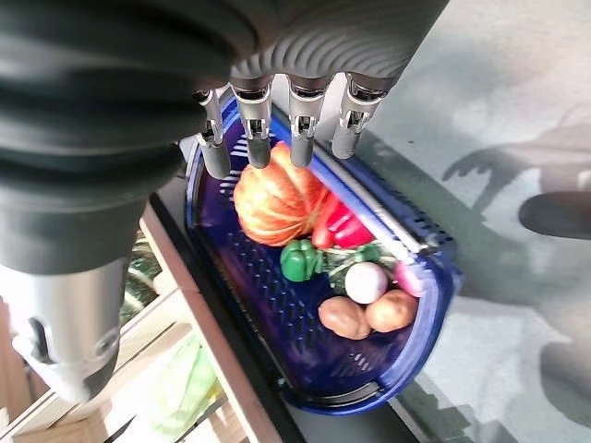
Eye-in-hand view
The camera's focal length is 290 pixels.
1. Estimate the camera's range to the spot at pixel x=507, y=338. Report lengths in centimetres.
58.6 cm.
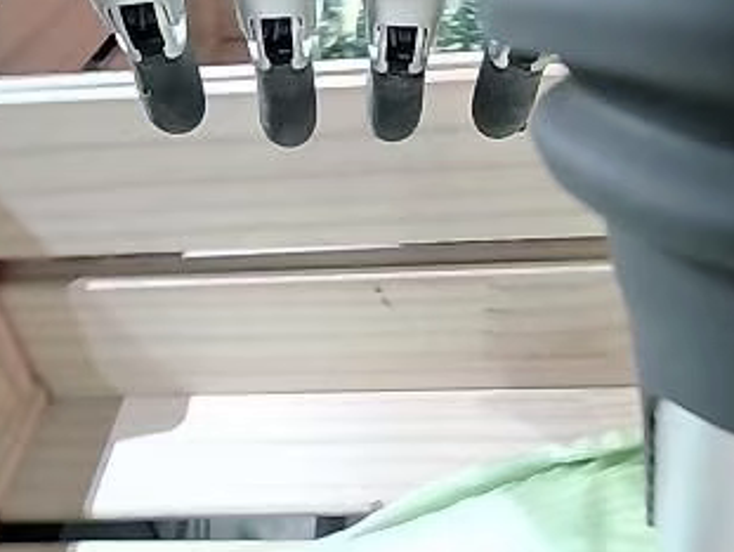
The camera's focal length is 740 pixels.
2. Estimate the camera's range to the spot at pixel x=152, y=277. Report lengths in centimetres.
32.4 cm.
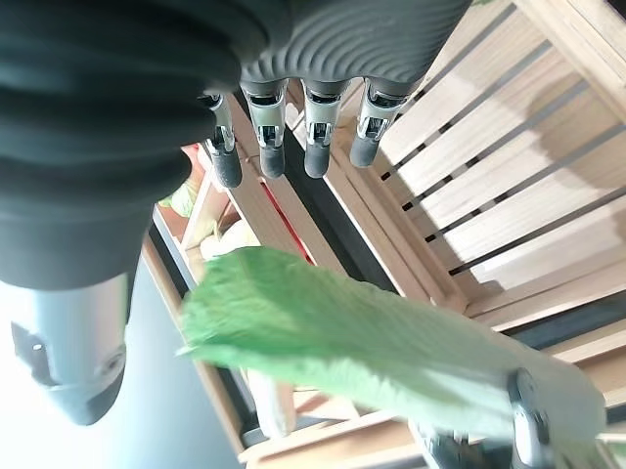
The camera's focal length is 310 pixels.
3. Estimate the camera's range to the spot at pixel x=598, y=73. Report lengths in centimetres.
39.5 cm.
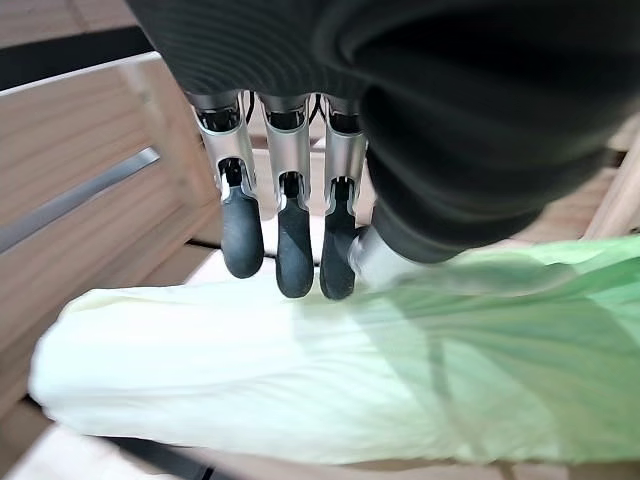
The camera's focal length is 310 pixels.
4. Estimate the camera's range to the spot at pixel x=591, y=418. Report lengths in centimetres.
14.6 cm.
